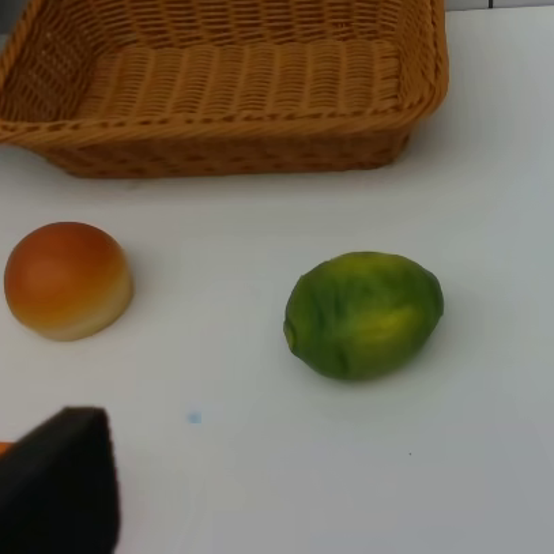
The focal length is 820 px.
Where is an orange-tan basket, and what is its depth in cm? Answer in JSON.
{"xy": [214, 71], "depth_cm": 62.5}
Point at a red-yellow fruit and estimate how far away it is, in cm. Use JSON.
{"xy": [67, 279], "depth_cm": 43.8}
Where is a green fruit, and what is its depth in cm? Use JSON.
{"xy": [364, 315], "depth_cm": 39.8}
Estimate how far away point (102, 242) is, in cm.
46.1
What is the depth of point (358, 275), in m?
0.41
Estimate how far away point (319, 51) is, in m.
0.63
